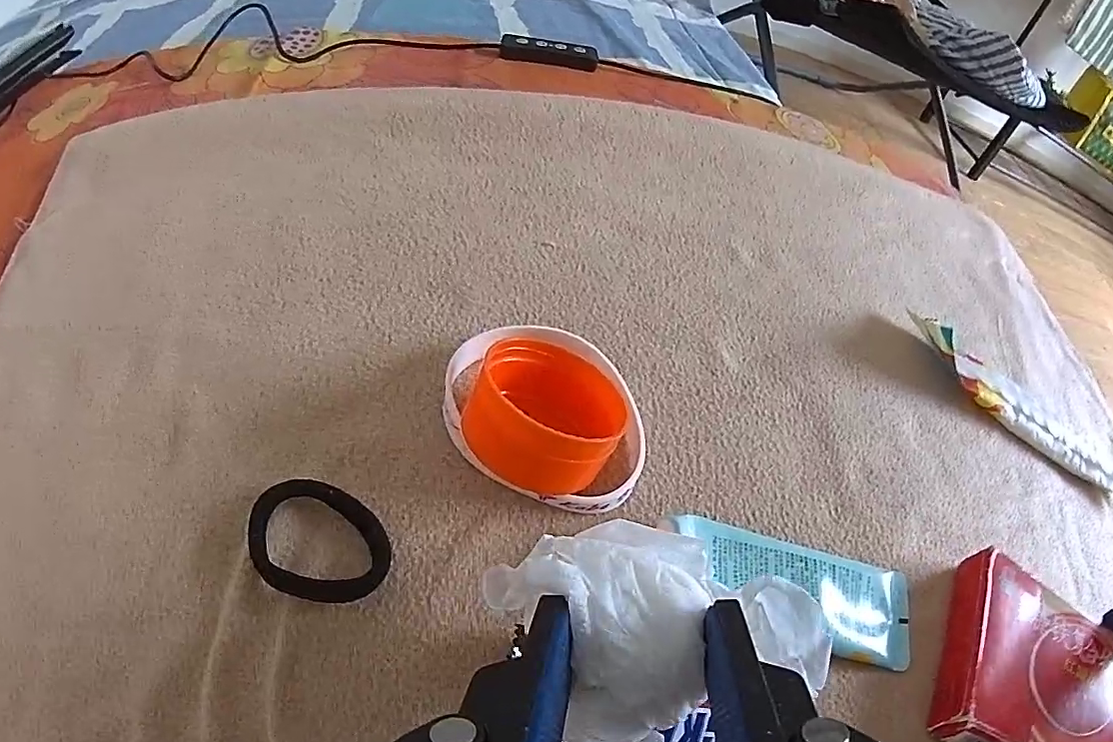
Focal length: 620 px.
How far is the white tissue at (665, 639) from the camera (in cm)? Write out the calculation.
Actual span ≈ 4.1 cm
Opposite edges: (617, 519), (693, 707)
Span in the image = √((693 - 617)² + (707 - 519)²) = 203 px
Distance from the camera = focal length × actual span / span in the image = 620 × 4.1 / 203 = 12.5 cm
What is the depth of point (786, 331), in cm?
25.7
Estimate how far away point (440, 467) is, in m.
0.176
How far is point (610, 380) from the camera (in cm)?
18.7
